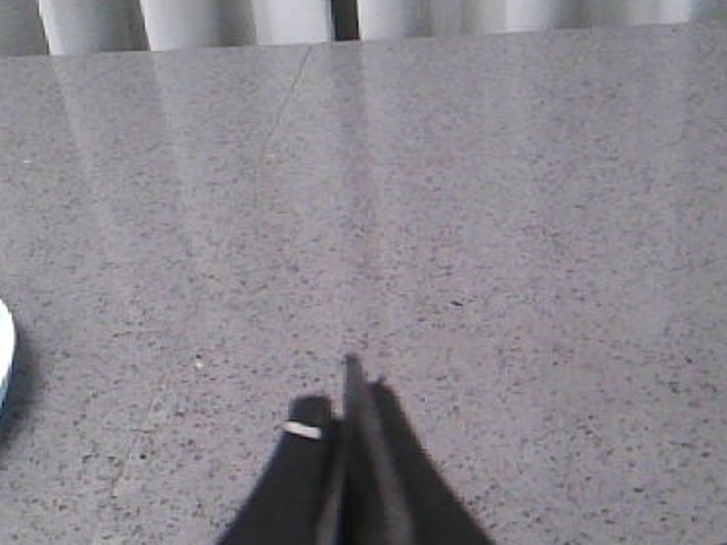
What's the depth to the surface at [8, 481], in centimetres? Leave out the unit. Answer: 36.9
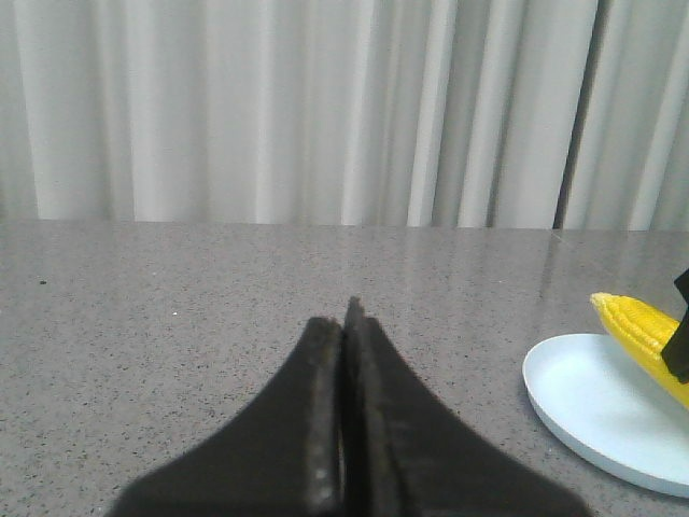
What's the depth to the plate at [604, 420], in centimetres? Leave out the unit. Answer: 41.1
